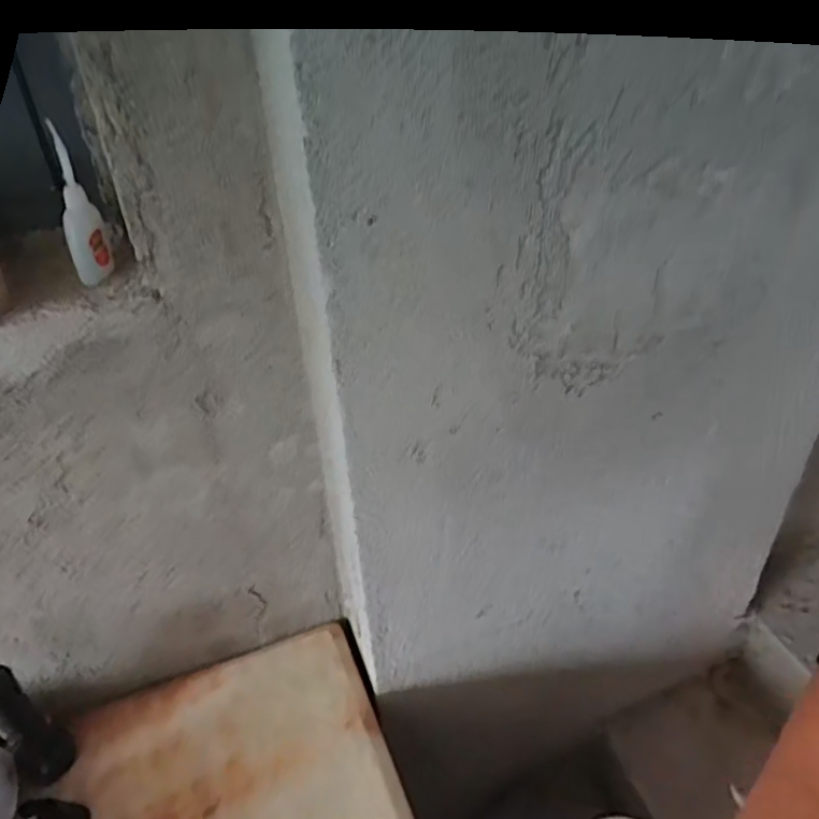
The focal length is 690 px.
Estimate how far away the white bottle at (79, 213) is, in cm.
55.3
